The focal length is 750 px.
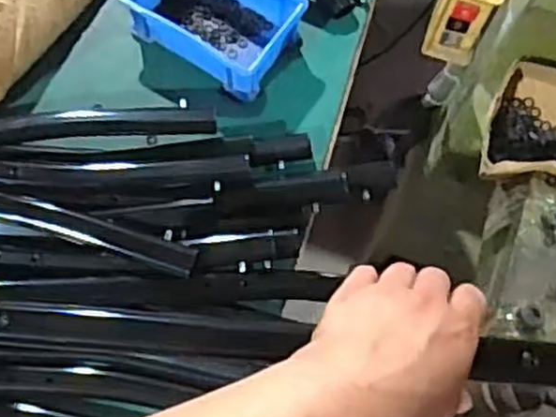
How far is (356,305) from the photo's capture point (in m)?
0.407

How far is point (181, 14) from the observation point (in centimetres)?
70.2

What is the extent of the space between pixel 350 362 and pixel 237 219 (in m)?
0.261

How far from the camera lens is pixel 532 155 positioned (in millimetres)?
626

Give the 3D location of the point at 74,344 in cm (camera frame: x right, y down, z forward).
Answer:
(-17.6, 11.7, 65.0)

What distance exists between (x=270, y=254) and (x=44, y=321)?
0.203 metres

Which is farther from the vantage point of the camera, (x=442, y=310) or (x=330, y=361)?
(x=442, y=310)

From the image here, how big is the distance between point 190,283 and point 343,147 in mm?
969

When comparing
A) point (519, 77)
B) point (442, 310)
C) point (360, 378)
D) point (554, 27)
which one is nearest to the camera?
point (360, 378)

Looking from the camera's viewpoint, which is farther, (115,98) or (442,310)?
(115,98)

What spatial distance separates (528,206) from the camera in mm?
591

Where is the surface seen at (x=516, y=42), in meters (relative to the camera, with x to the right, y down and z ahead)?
(0.187, -0.131, 0.588)

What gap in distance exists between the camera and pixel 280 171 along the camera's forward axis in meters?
0.644

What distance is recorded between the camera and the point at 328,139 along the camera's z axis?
26.39 inches

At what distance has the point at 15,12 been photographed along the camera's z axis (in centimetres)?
64.7

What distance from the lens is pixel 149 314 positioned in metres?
0.644

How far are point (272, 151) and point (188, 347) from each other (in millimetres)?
187

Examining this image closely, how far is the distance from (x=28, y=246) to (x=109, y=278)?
7.0 cm

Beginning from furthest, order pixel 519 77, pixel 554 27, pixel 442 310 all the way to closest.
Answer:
pixel 519 77 > pixel 554 27 > pixel 442 310

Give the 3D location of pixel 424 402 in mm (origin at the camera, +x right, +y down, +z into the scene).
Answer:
(71, 95, 374)

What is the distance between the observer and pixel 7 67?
0.659m

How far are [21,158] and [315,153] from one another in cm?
25.6

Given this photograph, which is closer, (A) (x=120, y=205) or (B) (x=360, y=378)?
(B) (x=360, y=378)
